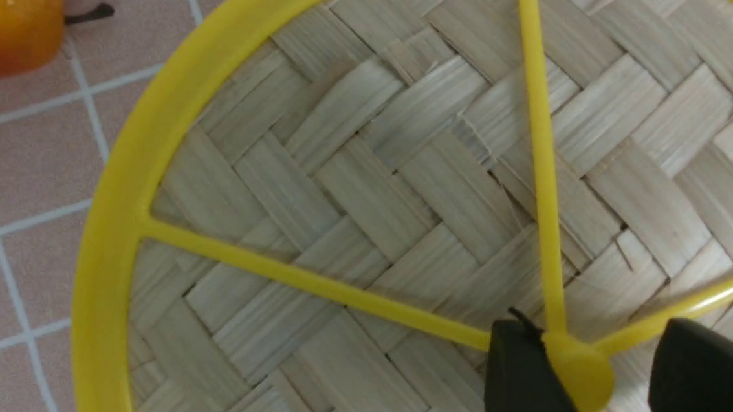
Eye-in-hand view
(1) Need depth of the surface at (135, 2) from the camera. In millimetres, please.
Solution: Around 227 mm.
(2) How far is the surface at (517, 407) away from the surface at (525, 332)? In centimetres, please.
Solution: About 2.3 cm apart.
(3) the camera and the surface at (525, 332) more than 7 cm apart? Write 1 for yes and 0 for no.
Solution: 1
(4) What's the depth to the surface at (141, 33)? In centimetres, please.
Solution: Roughly 22.5 cm from the viewpoint.
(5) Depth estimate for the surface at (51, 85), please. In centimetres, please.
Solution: Maybe 22.5 cm.
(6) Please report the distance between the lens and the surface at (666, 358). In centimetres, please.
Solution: The depth is 10.7 cm.
